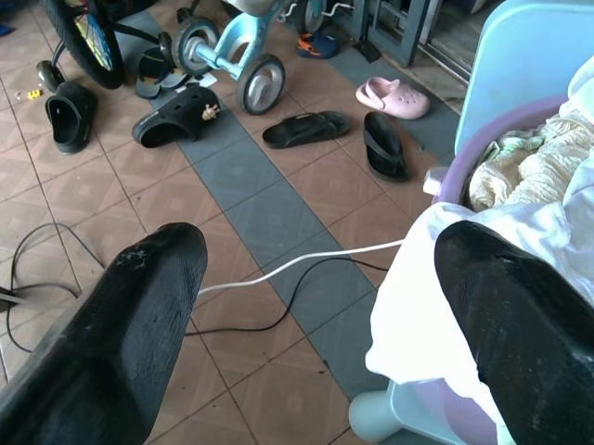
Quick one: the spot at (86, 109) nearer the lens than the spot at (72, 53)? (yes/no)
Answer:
no
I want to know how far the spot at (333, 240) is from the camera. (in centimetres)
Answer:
I'd estimate 93.4 centimeters.
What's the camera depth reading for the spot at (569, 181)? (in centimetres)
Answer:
Its depth is about 25.0 centimeters.
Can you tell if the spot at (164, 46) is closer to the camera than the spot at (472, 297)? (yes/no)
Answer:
no
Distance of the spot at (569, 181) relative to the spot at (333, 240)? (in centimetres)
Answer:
About 69.5 centimeters apart.
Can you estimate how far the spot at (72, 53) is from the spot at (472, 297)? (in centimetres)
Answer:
Around 115.1 centimeters, point to point.
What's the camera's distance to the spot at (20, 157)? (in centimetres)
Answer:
I'd estimate 107.5 centimeters.
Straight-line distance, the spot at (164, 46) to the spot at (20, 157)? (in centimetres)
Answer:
They're about 53.3 centimeters apart.
